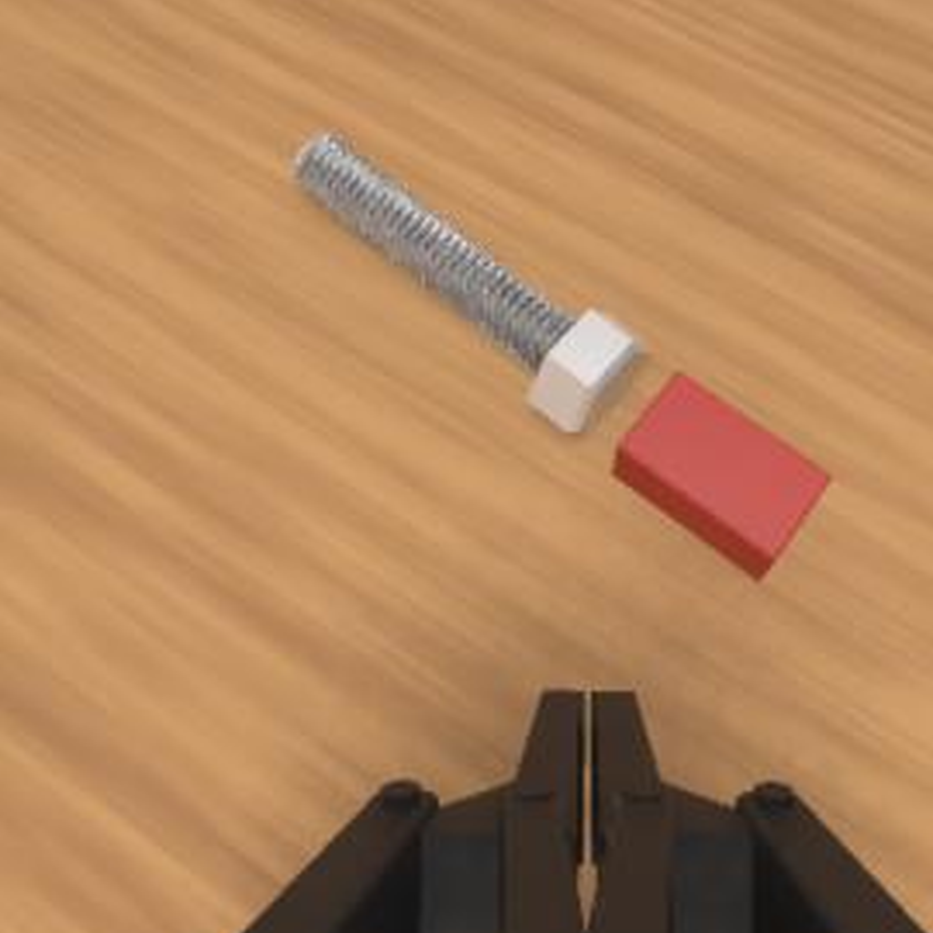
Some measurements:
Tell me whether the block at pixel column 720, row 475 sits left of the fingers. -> no
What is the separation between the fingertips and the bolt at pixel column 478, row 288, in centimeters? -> I estimate 15.5 cm.
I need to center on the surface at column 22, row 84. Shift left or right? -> Left, I think.
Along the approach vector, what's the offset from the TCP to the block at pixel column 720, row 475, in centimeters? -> Approx. 10.7 cm.
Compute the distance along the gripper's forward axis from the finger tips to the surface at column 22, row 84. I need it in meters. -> Roughly 0.184 m ahead of the tips.
